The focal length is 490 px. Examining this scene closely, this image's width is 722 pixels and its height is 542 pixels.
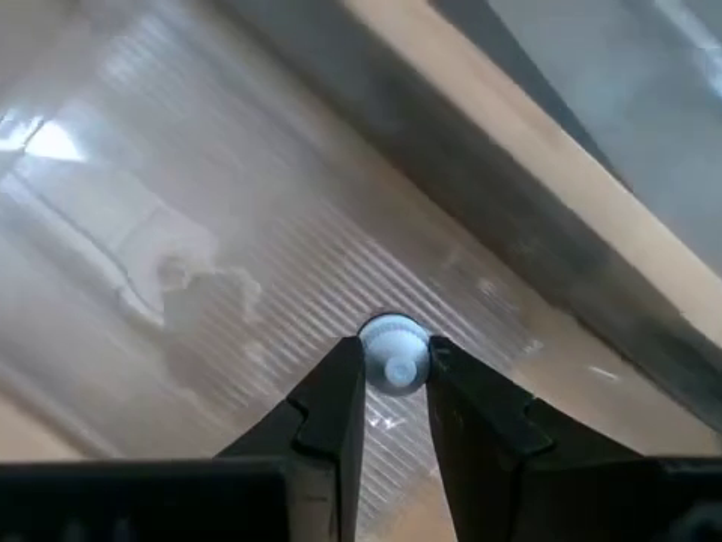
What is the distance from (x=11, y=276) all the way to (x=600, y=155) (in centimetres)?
18.9

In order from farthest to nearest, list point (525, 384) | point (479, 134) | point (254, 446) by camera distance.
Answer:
point (525, 384)
point (479, 134)
point (254, 446)

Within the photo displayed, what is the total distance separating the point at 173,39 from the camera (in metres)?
0.14

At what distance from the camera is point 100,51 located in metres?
0.14

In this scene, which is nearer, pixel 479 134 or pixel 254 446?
pixel 254 446

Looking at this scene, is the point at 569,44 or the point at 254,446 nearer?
the point at 254,446

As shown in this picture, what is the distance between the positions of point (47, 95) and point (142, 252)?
5.4cm

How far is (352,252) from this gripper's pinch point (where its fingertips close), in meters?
0.05

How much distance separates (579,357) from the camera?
16.1 cm

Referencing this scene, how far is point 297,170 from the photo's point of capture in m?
0.15

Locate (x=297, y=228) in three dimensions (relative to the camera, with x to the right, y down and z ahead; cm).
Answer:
(-2.0, -1.3, 15.1)

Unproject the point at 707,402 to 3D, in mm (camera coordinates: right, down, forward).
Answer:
(113, 43, 161)

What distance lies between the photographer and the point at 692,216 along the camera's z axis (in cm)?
16.3

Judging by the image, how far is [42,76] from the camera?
142mm

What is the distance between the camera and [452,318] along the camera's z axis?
15.7cm

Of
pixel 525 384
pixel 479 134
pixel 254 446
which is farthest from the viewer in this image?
pixel 525 384

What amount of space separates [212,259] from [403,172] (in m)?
0.07

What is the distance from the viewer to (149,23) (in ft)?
0.47

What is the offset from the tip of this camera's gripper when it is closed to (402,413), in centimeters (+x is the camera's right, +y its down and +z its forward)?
(0.6, 2.7, 4.8)

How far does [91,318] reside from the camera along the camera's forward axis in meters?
0.15

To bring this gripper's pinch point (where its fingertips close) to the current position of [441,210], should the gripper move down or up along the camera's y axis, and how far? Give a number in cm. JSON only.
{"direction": "up", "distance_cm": 3.8}

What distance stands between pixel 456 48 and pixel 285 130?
5.6cm

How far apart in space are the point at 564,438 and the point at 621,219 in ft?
0.35

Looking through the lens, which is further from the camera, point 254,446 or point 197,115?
point 197,115

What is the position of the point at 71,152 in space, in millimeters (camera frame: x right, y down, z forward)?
(-87, -36, 144)

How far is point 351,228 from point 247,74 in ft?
0.18

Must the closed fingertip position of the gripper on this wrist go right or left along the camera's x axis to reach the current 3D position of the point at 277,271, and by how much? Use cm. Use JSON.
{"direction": "left", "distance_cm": 3.4}
